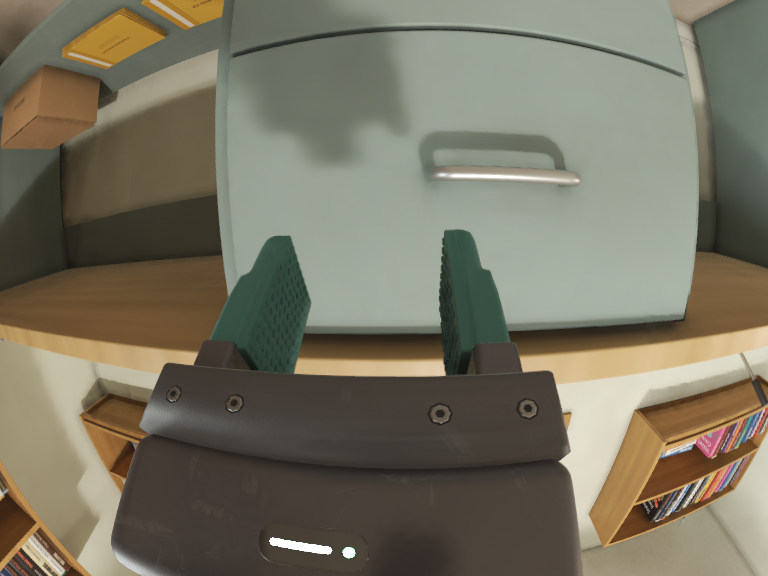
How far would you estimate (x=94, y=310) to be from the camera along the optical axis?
36.7cm

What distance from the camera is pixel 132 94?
77.2 centimetres

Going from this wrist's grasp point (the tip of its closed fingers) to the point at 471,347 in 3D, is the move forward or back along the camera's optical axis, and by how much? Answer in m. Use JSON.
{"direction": "back", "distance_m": 0.052}

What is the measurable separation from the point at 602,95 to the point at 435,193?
16.5 centimetres

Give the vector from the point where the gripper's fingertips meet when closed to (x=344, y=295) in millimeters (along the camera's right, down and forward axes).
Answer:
(-24, 13, 119)

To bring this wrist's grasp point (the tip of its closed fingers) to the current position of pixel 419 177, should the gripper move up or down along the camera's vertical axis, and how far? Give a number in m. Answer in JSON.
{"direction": "up", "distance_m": 0.070}

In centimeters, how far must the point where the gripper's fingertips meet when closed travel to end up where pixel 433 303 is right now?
12.5

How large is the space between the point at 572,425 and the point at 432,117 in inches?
44.54

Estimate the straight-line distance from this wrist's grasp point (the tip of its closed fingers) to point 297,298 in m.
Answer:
0.031

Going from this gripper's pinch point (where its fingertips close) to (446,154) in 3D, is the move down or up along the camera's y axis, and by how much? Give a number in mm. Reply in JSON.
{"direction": "up", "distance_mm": 87}

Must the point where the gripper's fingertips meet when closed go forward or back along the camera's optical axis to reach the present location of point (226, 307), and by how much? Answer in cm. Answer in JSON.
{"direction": "back", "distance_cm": 3.7}

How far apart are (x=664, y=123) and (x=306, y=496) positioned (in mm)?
342

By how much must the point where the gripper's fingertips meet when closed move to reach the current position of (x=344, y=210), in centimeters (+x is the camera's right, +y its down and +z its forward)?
(-2.3, -4.9, 10.3)

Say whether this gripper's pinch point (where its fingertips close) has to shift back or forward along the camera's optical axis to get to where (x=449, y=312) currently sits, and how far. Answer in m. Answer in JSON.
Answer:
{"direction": "back", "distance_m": 0.032}

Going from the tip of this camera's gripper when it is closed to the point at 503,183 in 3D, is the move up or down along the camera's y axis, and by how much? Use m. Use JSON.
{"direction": "up", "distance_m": 0.068}

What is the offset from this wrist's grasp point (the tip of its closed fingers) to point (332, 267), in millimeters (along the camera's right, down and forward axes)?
(-33, -8, 115)

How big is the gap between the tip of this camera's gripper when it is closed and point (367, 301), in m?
0.121

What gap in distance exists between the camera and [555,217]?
0.222 meters

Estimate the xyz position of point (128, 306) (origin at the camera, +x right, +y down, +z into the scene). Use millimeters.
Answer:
(-372, 27, 385)

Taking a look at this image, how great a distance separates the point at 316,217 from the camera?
9.33 inches
